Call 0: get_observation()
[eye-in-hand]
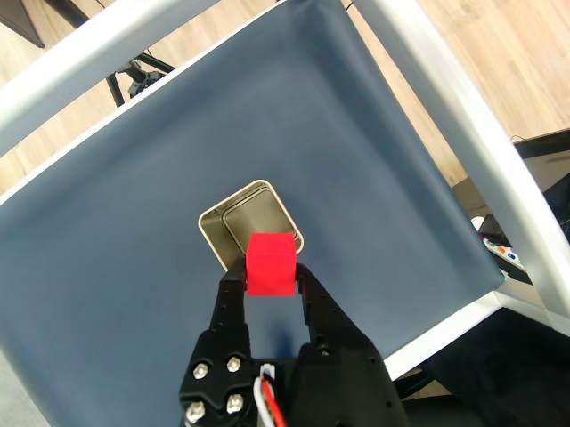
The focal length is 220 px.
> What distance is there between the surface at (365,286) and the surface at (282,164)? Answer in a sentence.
Measured point to point, the surface at (365,286) and the surface at (282,164) are 18.9 centimeters apart.
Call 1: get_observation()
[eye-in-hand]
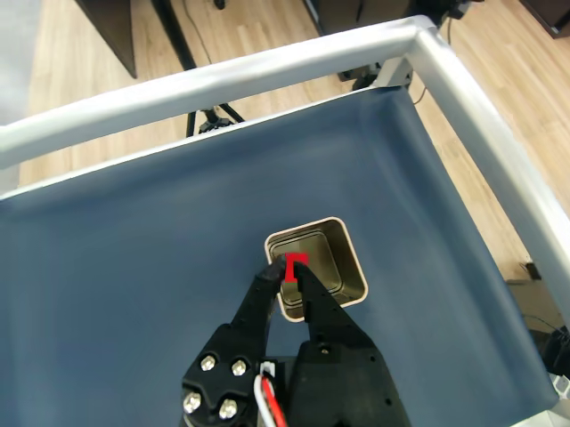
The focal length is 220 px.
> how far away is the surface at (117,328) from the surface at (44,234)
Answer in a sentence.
The straight-line distance between the surface at (44,234) and the surface at (117,328) is 14.4 centimeters.
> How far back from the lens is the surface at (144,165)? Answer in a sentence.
The z-distance from the camera to the surface at (144,165) is 26.8 centimeters.
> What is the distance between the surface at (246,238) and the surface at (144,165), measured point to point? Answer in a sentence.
A string stretched from the surface at (246,238) to the surface at (144,165) would measure 15.4 centimeters.
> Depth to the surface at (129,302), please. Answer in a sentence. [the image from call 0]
The z-distance from the camera to the surface at (129,302) is 28.1 centimeters.
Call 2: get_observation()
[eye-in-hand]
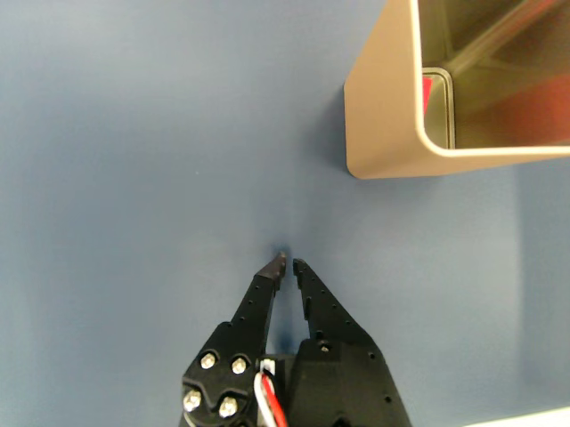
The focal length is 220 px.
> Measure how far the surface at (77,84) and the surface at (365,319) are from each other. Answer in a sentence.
The surface at (77,84) and the surface at (365,319) sit about 28.2 centimeters from each other.
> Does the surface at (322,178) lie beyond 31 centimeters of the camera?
no
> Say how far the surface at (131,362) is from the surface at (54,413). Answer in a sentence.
The segment joining the surface at (131,362) and the surface at (54,413) has a length of 8.2 centimeters.
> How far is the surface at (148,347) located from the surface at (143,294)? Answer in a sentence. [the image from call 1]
Measured point to point, the surface at (148,347) and the surface at (143,294) are 5.4 centimeters apart.
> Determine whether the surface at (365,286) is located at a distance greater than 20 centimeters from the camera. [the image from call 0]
yes
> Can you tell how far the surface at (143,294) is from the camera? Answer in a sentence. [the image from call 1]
Along the camera's viewing axis, the surface at (143,294) is 24.3 centimeters out.
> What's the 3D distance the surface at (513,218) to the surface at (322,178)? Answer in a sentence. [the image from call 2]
Taking depth into account, the surface at (513,218) and the surface at (322,178) are 14.1 centimeters apart.
